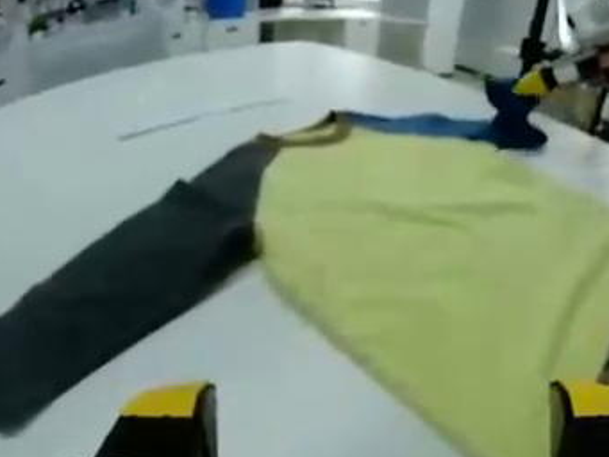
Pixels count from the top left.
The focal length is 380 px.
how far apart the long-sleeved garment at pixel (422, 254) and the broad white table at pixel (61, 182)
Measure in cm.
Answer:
about 42.2 cm
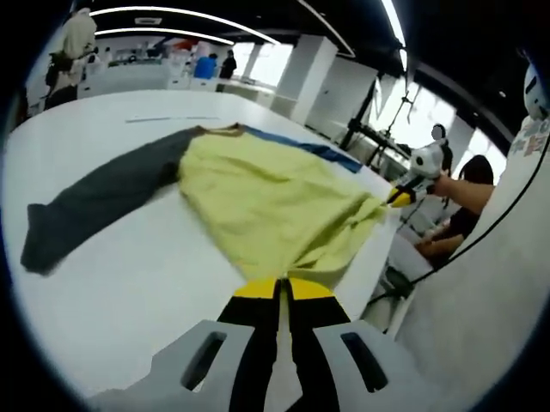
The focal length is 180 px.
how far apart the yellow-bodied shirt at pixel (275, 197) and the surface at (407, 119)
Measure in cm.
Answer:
about 174.1 cm
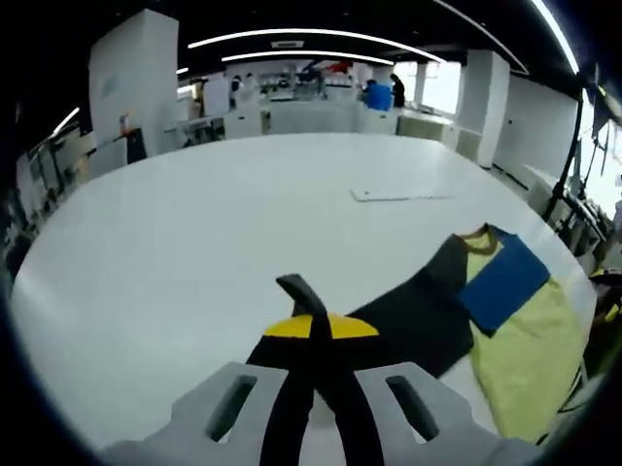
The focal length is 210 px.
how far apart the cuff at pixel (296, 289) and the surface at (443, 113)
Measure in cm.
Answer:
about 569.4 cm
